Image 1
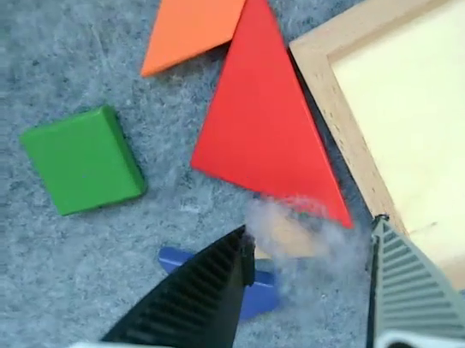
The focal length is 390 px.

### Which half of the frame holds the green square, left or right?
left

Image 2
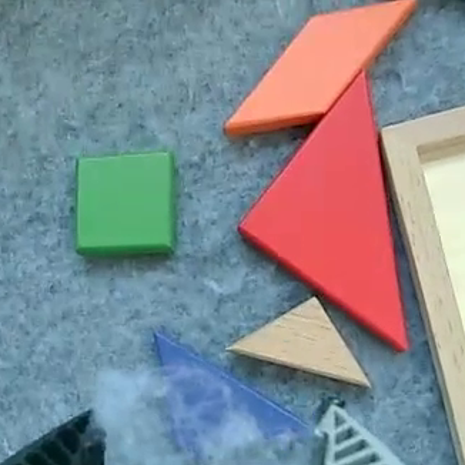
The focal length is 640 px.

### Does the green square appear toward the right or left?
left

